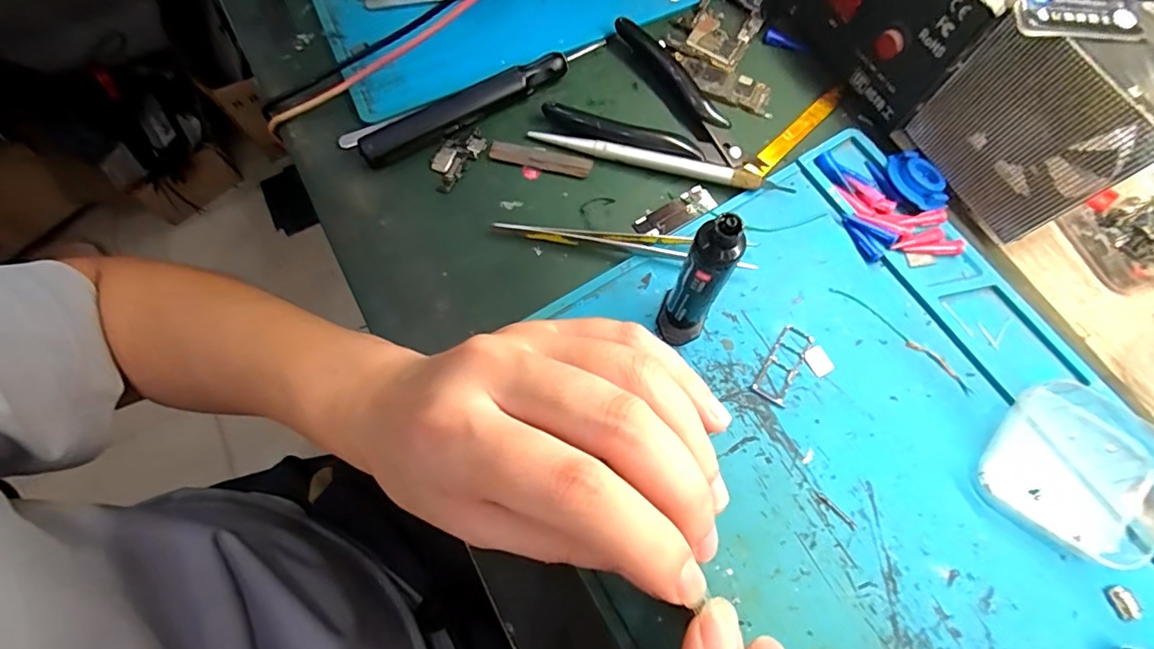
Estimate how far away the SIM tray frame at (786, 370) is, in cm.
25.2
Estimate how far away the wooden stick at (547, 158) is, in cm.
29.1
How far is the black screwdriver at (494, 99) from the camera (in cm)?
29.5
